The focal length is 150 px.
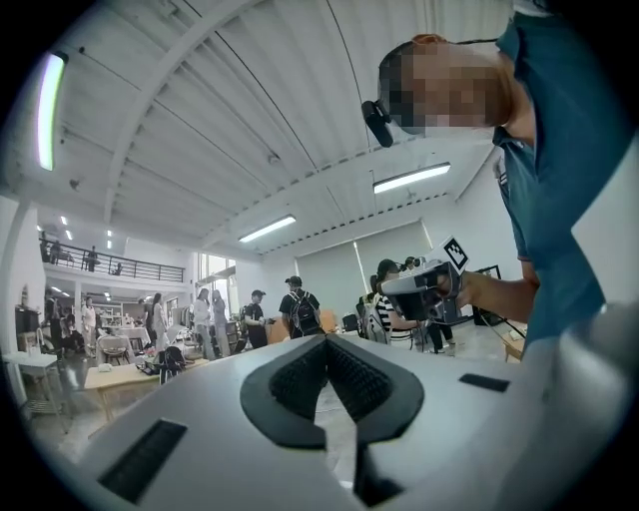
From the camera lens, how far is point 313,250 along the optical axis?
3.855 meters

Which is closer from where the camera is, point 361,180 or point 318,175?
point 318,175

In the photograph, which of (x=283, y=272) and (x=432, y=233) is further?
(x=283, y=272)

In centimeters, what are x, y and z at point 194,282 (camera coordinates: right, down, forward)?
(-450.9, 99.9, 446.7)

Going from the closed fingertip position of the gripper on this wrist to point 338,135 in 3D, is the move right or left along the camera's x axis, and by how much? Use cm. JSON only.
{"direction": "right", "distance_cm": 20.4}

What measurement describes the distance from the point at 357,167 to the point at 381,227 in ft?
6.155

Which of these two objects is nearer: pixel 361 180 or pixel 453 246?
pixel 453 246

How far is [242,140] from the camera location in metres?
1.192

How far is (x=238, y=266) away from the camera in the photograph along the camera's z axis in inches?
183.90

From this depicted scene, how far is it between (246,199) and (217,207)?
1.632 ft

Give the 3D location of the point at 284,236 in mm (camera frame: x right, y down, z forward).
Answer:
(-855, -468, 3570)

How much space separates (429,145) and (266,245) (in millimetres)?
3918

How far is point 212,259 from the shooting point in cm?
466.5

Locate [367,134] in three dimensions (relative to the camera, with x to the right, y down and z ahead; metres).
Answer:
(0.547, -1.369, 1.384)

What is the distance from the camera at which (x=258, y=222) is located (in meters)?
2.741

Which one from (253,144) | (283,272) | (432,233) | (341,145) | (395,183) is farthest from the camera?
(283,272)

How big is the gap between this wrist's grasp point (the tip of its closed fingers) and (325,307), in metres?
3.793

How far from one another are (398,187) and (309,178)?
166.3cm

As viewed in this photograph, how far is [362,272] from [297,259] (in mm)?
1769

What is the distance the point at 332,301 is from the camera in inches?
143.21

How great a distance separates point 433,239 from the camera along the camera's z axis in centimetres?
286.8

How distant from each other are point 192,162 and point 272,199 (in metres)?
1.154

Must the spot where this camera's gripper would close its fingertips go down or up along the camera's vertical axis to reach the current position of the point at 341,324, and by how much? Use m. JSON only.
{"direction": "down", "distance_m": 1.661}

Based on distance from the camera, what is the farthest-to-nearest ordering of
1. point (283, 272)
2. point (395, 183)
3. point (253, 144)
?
point (283, 272), point (395, 183), point (253, 144)

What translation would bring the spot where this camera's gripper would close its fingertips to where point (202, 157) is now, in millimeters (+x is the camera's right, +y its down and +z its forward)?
(-1263, -1108, 1088)

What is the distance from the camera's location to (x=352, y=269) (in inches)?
140.25

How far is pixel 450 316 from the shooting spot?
0.182 metres
